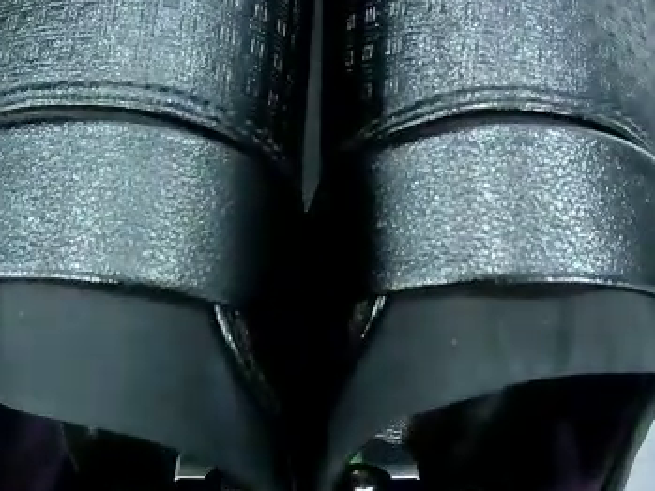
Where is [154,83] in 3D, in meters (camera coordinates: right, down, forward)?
(-0.025, -0.023, 0.094)

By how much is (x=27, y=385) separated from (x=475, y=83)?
7.6 centimetres

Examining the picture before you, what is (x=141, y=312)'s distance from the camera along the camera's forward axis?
0.289 feet

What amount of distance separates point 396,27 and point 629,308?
54mm

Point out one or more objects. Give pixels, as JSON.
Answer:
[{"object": "shoes", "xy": [308, 135]}]

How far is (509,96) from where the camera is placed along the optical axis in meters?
0.094

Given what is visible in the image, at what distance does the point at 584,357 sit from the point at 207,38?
0.232ft

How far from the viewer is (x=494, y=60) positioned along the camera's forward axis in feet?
0.313

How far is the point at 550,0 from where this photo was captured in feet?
0.314

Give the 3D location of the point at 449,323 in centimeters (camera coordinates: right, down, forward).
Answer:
(1.6, 1.0, 9.0)

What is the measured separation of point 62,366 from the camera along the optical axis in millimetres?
85

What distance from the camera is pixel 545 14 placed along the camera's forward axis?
0.314 ft

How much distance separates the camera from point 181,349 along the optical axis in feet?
0.293

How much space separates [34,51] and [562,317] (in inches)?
3.35

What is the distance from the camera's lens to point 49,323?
86 mm
